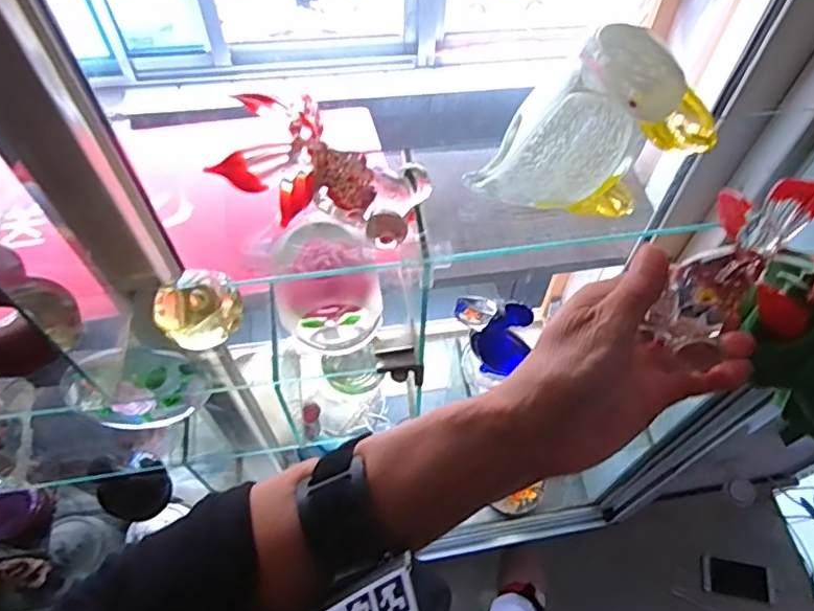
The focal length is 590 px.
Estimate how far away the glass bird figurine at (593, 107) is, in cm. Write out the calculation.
Edge pixels: (476, 191), (649, 30)
Real size ≈ 12.9 cm
Apparent size = √((649 - 476)² + (191 - 30)²) = 236 px
Depth = focal length · real size / apparent size = 590 · 12.9 / 236 = 32.2 cm
